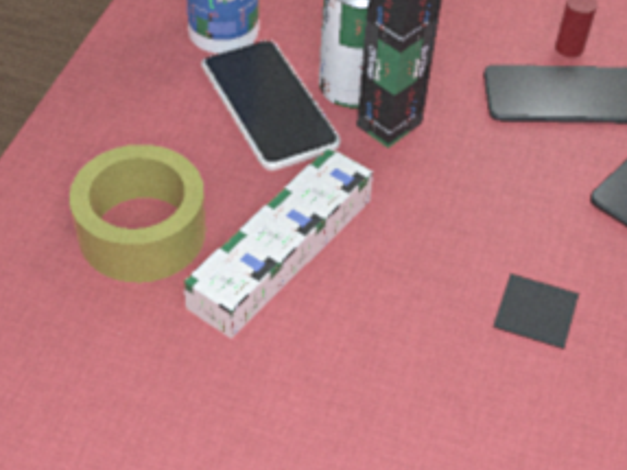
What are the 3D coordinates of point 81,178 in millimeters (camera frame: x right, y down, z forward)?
(-185, -45, 862)

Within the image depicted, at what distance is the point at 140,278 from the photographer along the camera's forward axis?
854 mm

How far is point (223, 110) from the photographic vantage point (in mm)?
987

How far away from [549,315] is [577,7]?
32.0 cm

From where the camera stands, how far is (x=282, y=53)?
1039mm

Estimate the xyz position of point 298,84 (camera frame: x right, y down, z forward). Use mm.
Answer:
(-15, -138, 1000)

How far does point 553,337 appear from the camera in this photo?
2.740ft

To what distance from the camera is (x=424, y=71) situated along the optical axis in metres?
0.93

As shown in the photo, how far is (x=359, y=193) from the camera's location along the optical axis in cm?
89.3

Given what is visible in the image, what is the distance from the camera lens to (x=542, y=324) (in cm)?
84.3

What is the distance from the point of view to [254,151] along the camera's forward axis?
3.113ft

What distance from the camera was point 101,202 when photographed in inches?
35.01

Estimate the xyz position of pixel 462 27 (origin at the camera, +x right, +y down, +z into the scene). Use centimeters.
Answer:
(14.3, -20.1, 107.2)
